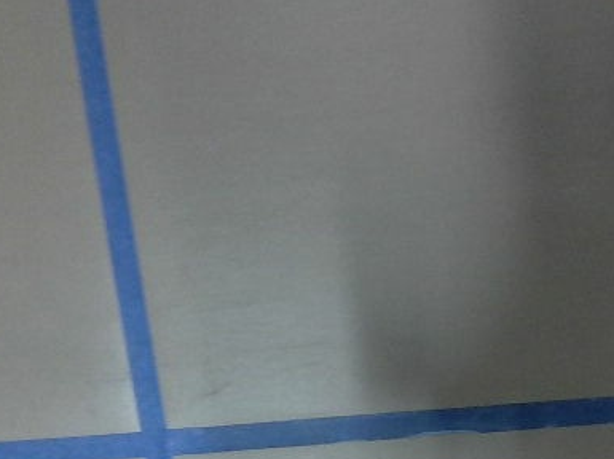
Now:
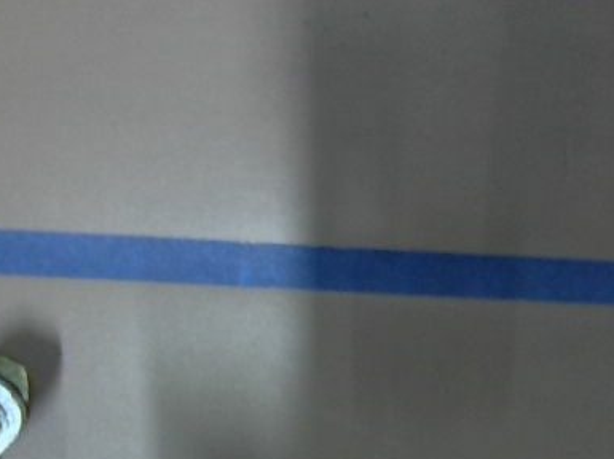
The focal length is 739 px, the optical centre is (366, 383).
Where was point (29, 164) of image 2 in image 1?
out of view
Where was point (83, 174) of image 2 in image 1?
out of view
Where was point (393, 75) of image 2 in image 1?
out of view
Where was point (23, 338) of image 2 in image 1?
out of view
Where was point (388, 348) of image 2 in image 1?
out of view
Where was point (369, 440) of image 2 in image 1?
out of view
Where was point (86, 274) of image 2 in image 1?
out of view
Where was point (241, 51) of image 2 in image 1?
out of view
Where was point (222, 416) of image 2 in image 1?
out of view
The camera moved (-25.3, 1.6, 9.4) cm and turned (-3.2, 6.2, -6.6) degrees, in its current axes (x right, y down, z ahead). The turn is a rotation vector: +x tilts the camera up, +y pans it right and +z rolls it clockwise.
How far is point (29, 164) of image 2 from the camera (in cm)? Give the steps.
Same point in image 1: out of view, so can't triangulate
Depth by eye ≈ 15.9 cm
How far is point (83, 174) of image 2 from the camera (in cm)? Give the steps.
Same point in image 1: out of view, so can't triangulate
Depth by eye ≈ 16.0 cm
